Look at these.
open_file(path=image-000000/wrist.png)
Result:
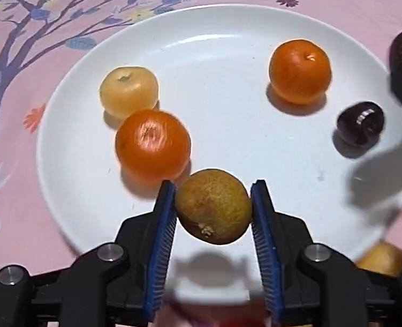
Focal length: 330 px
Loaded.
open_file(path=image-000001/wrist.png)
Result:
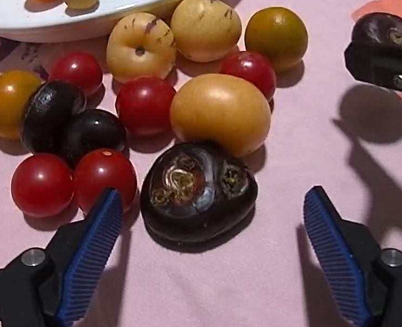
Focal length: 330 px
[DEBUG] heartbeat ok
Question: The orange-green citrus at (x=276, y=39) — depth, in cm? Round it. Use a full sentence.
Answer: The orange-green citrus at (x=276, y=39) lies at roughly 16 centimetres from the camera.

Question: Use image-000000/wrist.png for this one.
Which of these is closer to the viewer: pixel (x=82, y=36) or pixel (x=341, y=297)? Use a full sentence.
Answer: Depth-wise, of pixel (x=82, y=36) and pixel (x=341, y=297), the nearer is pixel (x=341, y=297).

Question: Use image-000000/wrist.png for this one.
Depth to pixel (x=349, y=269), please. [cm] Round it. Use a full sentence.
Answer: The camera is separated from pixel (x=349, y=269) by 7 centimetres.

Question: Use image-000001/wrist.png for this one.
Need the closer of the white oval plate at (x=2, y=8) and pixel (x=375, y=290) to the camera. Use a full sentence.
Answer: Of the white oval plate at (x=2, y=8) and pixel (x=375, y=290), nearest the camera position is pixel (x=375, y=290).

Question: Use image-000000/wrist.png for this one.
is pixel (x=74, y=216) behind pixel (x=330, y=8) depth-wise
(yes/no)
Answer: no

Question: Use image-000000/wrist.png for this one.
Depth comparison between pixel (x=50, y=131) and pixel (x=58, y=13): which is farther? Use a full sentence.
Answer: Of the pair pixel (x=50, y=131) and pixel (x=58, y=13), the one farther out is pixel (x=58, y=13).

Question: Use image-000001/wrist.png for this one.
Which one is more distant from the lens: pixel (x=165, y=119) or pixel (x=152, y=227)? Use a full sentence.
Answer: Between pixel (x=165, y=119) and pixel (x=152, y=227), the one lying at greater depth is pixel (x=165, y=119).

